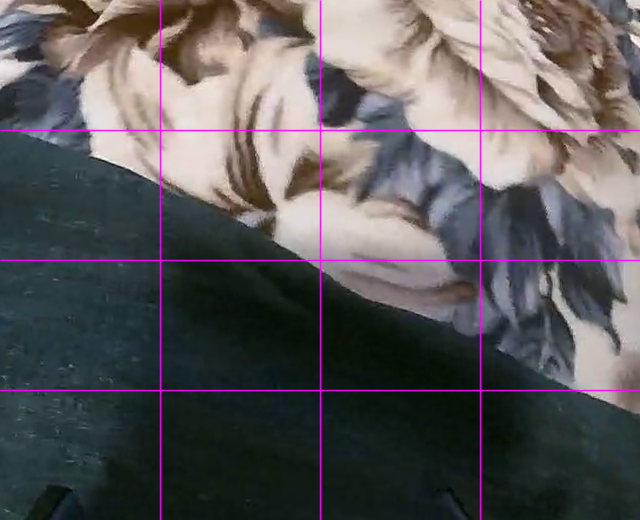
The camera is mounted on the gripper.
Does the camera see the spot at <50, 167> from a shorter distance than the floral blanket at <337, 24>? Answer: Yes
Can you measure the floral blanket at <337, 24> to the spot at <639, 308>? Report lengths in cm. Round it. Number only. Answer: 18
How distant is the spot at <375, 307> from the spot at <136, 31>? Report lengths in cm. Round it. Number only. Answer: 15
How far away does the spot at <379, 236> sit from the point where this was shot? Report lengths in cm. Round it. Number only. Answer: 19
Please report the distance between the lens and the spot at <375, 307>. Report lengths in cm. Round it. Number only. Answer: 18
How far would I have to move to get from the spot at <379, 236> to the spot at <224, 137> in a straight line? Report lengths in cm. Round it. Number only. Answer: 7
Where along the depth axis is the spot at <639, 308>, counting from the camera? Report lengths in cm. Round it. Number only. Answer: 20
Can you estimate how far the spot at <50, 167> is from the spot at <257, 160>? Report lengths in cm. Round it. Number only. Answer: 8
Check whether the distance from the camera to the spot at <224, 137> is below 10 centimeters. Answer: No
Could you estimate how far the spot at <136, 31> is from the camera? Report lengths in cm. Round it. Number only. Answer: 20
